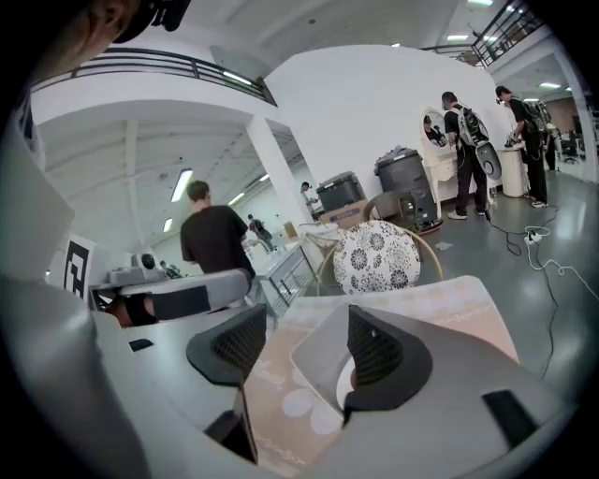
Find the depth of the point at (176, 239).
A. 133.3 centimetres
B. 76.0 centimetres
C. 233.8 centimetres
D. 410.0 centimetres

D. 410.0 centimetres

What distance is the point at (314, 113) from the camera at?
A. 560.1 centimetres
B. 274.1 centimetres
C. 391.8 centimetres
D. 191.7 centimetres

D. 191.7 centimetres

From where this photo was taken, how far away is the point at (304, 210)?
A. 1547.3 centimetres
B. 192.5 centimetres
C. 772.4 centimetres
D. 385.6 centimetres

B. 192.5 centimetres

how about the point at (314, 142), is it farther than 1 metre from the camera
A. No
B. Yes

B. Yes

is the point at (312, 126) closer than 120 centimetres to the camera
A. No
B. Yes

A. No

